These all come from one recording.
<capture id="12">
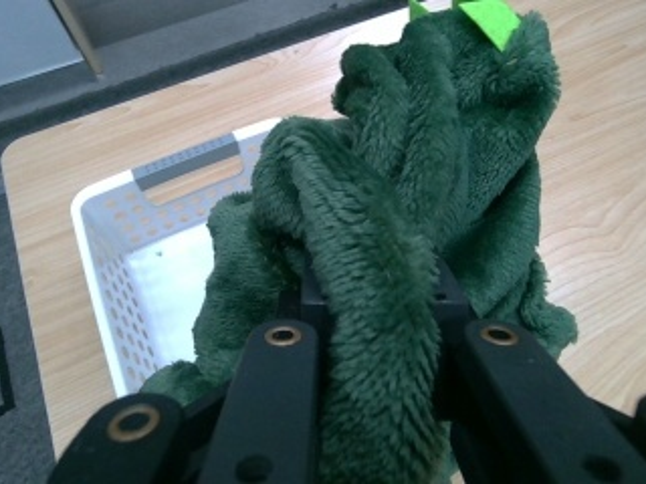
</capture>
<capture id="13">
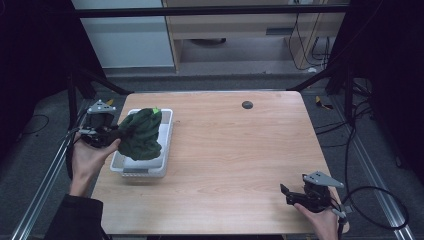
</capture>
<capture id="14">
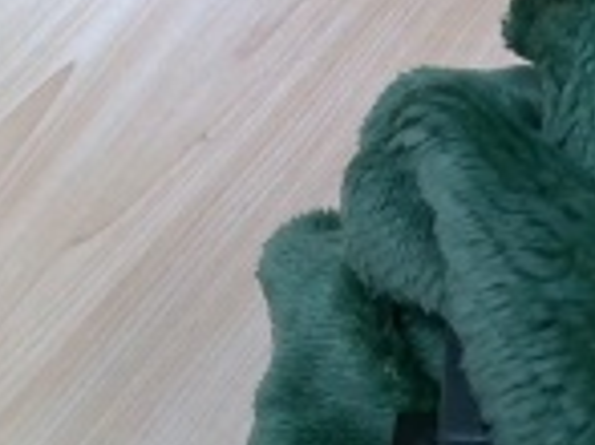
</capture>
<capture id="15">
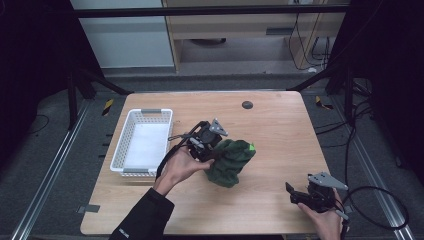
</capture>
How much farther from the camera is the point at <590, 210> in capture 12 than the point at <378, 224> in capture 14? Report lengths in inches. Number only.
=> 10.9
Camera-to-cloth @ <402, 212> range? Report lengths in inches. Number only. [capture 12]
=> 3.6
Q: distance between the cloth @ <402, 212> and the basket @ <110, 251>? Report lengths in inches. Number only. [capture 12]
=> 11.5
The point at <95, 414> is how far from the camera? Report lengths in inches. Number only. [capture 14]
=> 11.5
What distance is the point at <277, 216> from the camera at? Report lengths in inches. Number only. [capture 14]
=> 12.2
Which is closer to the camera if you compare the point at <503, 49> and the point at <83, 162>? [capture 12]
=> point at <503, 49>
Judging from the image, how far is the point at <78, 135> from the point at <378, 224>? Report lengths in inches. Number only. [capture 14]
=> 9.8
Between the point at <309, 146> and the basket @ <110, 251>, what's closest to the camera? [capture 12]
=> point at <309, 146>
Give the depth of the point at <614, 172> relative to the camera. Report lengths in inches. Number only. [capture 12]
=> 15.9
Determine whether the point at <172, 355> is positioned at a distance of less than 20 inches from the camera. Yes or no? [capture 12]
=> Yes
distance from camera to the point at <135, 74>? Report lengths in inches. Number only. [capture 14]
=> 13.7
